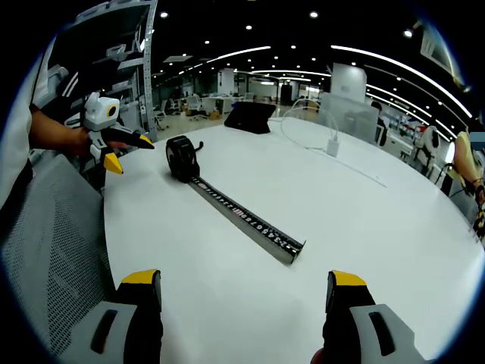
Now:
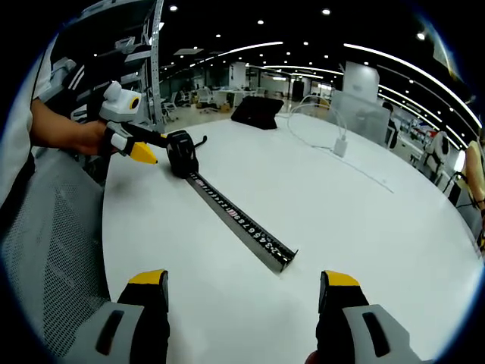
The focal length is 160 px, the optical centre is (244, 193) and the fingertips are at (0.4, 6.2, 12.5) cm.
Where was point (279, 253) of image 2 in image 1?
[287, 245]
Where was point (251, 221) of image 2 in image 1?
[258, 219]
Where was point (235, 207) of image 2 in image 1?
[240, 207]
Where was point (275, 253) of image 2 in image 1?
[284, 246]
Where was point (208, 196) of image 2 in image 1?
[213, 198]
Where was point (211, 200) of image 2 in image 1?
[216, 202]
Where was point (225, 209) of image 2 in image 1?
[231, 209]
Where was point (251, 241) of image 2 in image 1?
[259, 237]
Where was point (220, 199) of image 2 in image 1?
[225, 200]
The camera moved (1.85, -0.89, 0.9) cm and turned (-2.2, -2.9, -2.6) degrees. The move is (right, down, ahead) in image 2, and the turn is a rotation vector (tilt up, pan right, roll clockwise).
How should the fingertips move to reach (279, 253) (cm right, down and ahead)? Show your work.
Same point in image 1: (287, 245)
Lens distortion: too large to triangulate
Depth ≈ 16.5 cm
Right of the camera ≈ 3.8 cm
Down from the camera ≈ 6.6 cm
From the fingertips = (right, down, depth) − fingertips = (3.8, 6.6, 16.5) − (0.4, 6.2, 12.5) = (3.4, 0.4, 4.0) cm
Would closing now pinch that exact spot? no
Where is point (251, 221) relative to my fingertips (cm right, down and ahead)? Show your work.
Same point in image 1: (258, 219)
Lens distortion: small
With the camera's turn undone = (258, 219) rotated by (2.2, 2.9, 2.6) degrees = (265, 214)
Disparity in x = 265 − 251 = 14 px
Pixels from centre = 265 − 244 = 21 px
Depth = (focal length × move right − pixels from centre × move ahead) / disparity = (160 × 1.85 − 21 × 0.9) / 14 = (296 − 18.9) / 14 = 277.1 / 14 = 19.8 cm
Right of the camera = (x − centre x) × depth / focal length = (251 − 244) × 19.8 / 160 = 0.9 cm
Down from the camera = (y − centre y) × depth / focal length = (221 − 193) × 19.8 / 160 = 3.5 cm
From the fingertips = (right, down, depth) − fingertips = (0.9, 3.5, 19.8) − (0.4, 6.2, 12.5) = (0.5, -2.7, 7.3) cm
Would closing now pinch that exact spot? no
